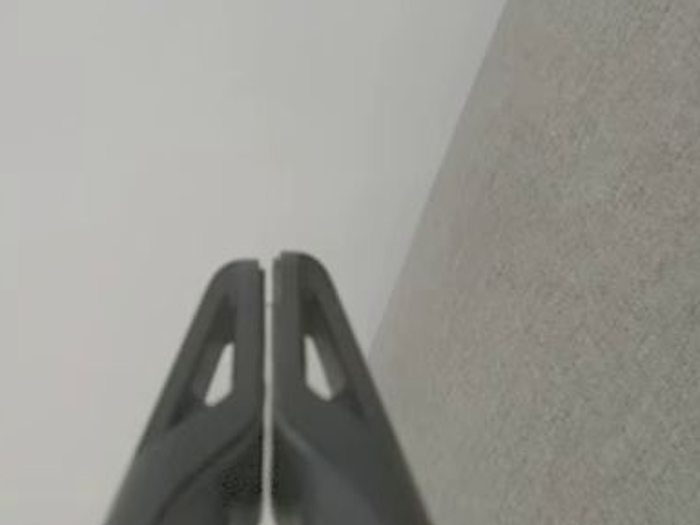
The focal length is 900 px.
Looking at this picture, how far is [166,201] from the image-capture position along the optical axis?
0.680 m

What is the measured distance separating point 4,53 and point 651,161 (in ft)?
1.522

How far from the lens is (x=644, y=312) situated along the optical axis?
0.269 m

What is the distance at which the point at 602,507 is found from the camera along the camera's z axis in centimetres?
27.8

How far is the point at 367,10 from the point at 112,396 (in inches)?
15.80

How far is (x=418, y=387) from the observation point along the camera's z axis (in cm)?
43.4

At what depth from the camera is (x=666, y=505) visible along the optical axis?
0.824 feet

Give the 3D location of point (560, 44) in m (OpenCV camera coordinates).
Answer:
(0.080, -0.083, 0.349)

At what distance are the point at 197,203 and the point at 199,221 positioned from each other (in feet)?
0.055

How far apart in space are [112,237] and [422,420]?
0.356 m

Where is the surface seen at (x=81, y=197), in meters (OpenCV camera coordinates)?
(-0.203, -0.047, 0.666)

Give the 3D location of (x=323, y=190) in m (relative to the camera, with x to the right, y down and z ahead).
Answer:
(-0.021, -0.055, 0.694)

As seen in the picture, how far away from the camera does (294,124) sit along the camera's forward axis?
65.7 centimetres

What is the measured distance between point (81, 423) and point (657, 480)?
0.635 m

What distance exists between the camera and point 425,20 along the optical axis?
62.2 cm

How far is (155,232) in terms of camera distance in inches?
27.35

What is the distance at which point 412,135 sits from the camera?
0.676m
